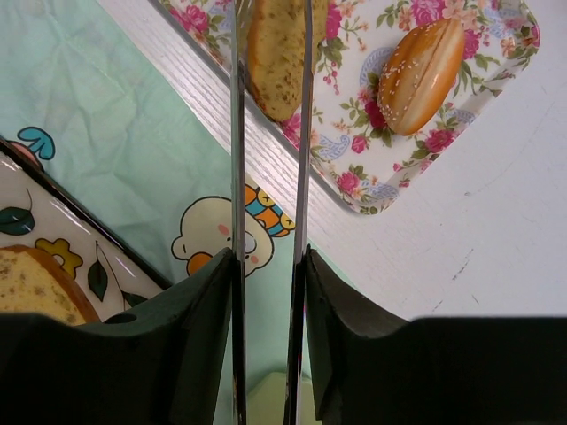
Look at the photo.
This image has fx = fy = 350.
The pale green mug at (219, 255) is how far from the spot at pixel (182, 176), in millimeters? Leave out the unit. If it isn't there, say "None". None
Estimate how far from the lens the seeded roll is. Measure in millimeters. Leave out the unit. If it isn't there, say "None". 223
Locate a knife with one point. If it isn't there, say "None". None
